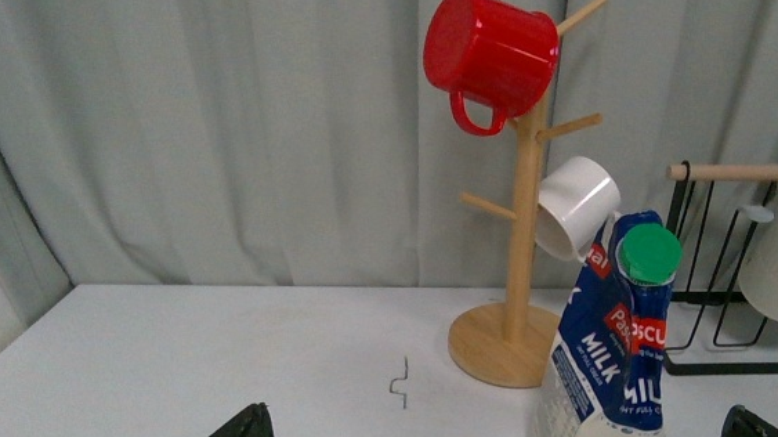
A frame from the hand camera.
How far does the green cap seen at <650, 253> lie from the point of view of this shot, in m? ~0.280 m
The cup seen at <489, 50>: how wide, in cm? ~9.1 cm
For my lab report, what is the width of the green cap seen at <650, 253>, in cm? ~3.0 cm
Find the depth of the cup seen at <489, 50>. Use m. ~0.353 m
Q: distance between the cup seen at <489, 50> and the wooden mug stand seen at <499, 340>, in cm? ~26.9 cm
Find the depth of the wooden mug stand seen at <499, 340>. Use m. ~0.530 m
